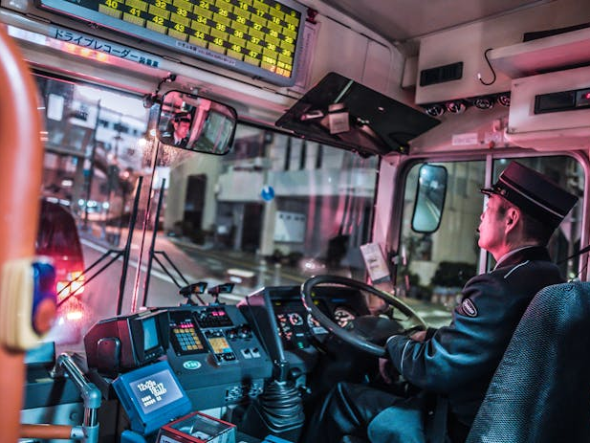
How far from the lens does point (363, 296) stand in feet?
10.9

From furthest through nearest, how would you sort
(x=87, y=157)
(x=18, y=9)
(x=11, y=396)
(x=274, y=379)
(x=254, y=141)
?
(x=254, y=141), (x=87, y=157), (x=274, y=379), (x=18, y=9), (x=11, y=396)

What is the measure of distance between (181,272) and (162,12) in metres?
1.73

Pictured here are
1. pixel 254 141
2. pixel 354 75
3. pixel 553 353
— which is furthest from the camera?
pixel 254 141

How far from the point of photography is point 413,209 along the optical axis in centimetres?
381

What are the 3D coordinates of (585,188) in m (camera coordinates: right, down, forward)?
(1.75, -0.20, 2.94)

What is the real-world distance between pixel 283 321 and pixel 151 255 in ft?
2.99

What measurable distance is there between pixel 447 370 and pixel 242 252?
19.7 metres

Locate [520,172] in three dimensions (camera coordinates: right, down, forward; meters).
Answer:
(1.09, -0.24, 2.36)

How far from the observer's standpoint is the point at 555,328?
155 centimetres

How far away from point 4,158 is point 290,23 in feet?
8.08

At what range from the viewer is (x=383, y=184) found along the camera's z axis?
13.0 ft

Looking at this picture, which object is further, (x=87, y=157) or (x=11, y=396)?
(x=87, y=157)

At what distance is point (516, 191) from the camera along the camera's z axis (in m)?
2.34

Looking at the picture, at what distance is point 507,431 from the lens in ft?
5.17

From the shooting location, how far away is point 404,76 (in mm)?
3662

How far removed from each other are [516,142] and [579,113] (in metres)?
0.36

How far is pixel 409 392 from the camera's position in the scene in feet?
8.42

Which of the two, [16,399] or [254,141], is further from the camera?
[254,141]

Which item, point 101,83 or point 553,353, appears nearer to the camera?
point 553,353

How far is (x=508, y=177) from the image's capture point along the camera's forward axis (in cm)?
239

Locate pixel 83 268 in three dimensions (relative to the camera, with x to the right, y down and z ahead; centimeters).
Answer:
(-202, 45, 458)

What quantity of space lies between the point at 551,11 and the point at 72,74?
8.87 ft
